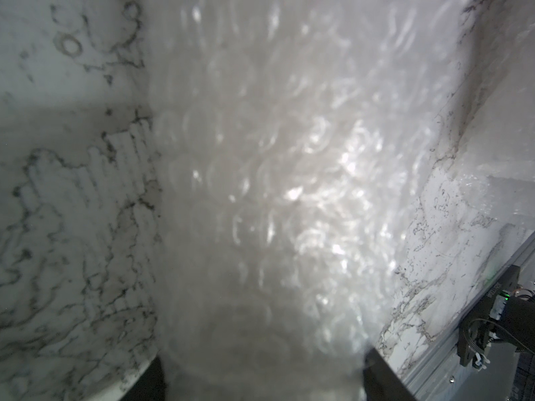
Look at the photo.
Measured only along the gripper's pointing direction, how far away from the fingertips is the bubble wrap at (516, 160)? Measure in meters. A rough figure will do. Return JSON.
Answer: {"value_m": 0.10}
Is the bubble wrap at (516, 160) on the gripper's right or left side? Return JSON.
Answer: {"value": "right"}
